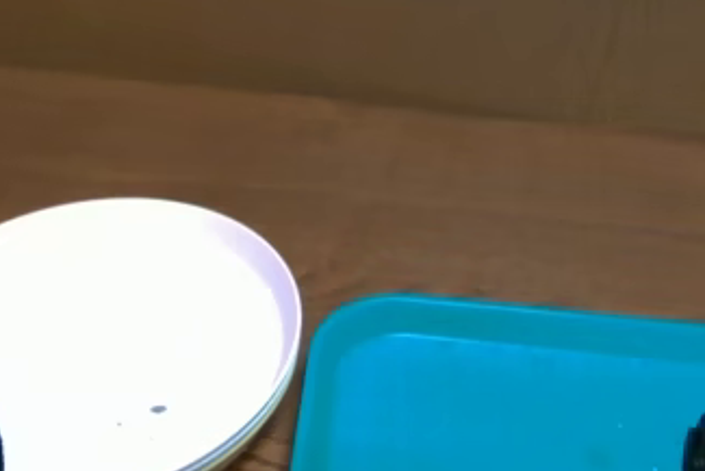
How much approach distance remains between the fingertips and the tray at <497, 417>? 6.7in
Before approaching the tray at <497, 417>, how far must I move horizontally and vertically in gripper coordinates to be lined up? right by 2.7in, down by 6.2in
